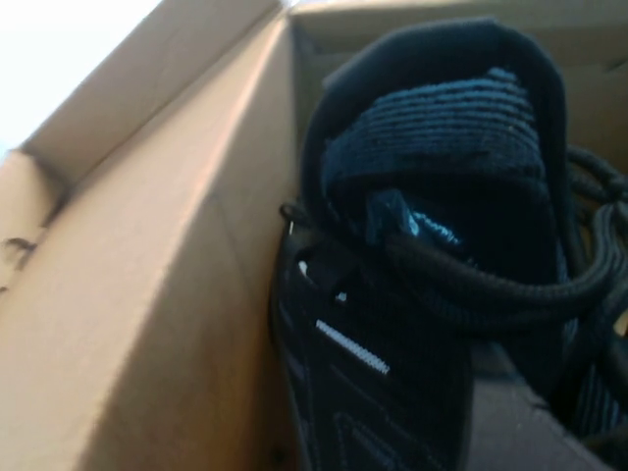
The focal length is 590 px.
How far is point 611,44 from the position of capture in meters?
0.256

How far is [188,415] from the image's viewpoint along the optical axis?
0.166 meters

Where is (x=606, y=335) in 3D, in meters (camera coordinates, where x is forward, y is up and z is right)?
(0.105, -0.015, 0.052)

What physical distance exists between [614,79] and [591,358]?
20.4 cm

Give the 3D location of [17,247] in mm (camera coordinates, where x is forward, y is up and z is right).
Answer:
(338, 1, -165)

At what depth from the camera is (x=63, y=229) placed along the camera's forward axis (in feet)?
1.011

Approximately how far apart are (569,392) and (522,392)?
0.033 metres

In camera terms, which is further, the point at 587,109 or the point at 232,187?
the point at 587,109

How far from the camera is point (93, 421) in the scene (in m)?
0.129

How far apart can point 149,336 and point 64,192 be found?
0.256m

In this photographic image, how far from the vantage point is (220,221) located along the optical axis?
7.60 inches

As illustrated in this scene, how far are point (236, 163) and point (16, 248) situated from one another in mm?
192

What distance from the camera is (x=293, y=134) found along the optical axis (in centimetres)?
27.8

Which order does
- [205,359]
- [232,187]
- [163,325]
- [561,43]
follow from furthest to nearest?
[561,43] → [232,187] → [205,359] → [163,325]

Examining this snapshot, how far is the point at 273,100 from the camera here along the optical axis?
252 millimetres

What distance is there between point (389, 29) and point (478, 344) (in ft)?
0.659

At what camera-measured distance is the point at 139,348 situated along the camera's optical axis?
0.145 metres

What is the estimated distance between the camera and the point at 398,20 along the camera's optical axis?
0.263 m

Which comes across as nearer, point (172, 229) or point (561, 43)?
point (172, 229)

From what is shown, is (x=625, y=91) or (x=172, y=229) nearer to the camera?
(x=172, y=229)

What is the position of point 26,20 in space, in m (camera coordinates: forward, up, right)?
(0.392, 0.150, -0.185)

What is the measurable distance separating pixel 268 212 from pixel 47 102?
0.771ft

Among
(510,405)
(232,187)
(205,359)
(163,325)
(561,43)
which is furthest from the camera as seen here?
(561,43)
